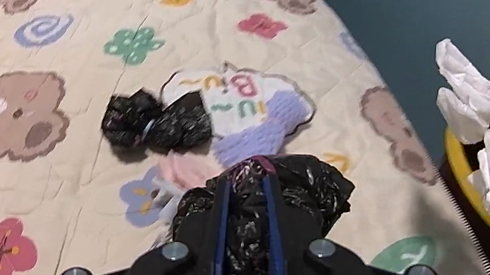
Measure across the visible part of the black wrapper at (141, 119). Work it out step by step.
Physical span ≈ 12.3 cm
Endpoints: (103, 118), (211, 122)
Span in the image = √((211 - 103)² + (122 - 118)²) = 108 px
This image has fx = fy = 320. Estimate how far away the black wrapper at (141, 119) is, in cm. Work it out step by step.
Distance from the camera = focal length · physical span / span in the image = 320 · 12.3 / 108 = 36.4 cm
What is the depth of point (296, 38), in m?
0.547
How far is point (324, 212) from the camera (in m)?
0.133
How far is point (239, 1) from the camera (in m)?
0.618
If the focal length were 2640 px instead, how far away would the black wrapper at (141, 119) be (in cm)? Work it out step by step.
Distance from the camera = focal length · physical span / span in the image = 2640 · 12.3 / 108 = 300.7 cm
